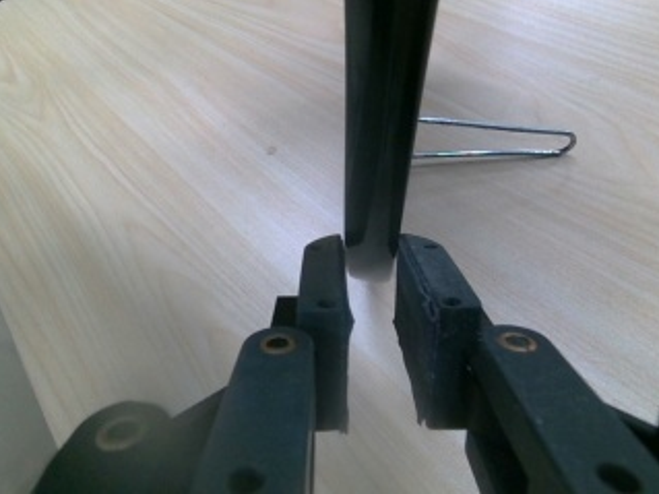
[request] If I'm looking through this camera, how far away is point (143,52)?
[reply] approx. 0.320 m
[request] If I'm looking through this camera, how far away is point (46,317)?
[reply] approx. 0.206 m
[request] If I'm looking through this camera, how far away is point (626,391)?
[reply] approx. 0.140 m
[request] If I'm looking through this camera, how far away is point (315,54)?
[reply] approx. 0.271 m
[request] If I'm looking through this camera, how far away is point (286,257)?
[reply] approx. 0.195 m
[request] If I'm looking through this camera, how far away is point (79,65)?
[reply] approx. 0.330 m
